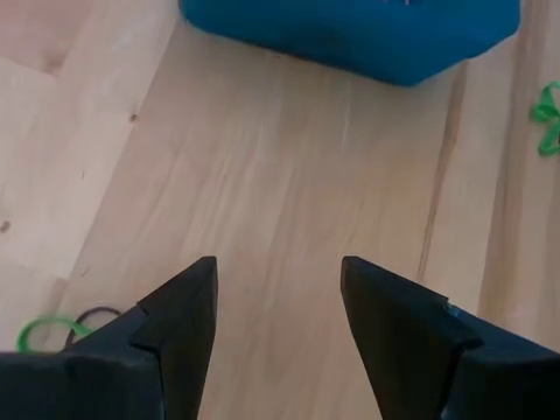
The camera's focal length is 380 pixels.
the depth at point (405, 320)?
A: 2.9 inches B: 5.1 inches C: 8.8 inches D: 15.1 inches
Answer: A
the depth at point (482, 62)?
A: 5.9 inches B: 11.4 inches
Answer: B
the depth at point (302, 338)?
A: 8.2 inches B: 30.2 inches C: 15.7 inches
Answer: A
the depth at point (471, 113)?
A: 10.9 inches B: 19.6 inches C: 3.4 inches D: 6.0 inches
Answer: A
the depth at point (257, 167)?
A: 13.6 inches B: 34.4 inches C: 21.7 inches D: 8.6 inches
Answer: D
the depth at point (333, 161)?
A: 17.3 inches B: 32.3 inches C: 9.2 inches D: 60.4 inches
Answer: C
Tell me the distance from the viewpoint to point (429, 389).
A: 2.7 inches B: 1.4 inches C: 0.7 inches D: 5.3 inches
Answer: A
